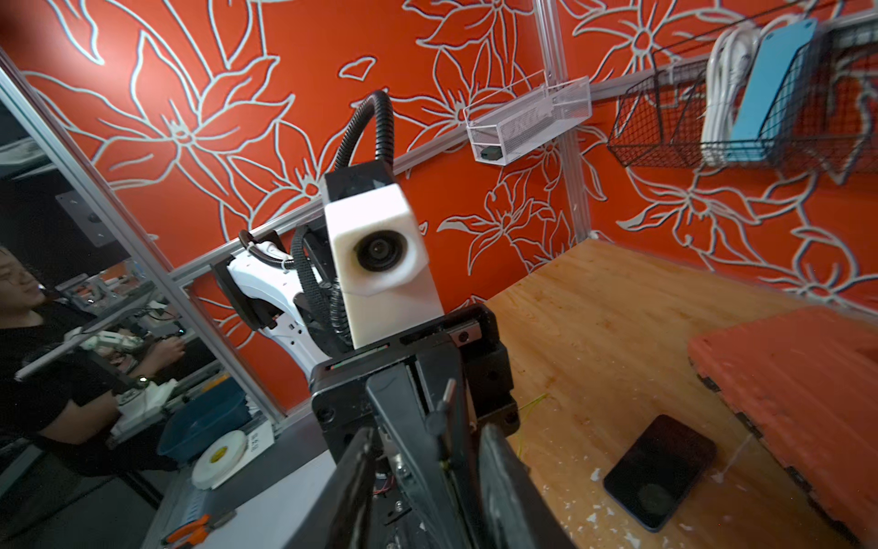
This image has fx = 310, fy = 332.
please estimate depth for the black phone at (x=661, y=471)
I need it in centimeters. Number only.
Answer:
41
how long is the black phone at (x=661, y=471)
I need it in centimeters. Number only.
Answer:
15
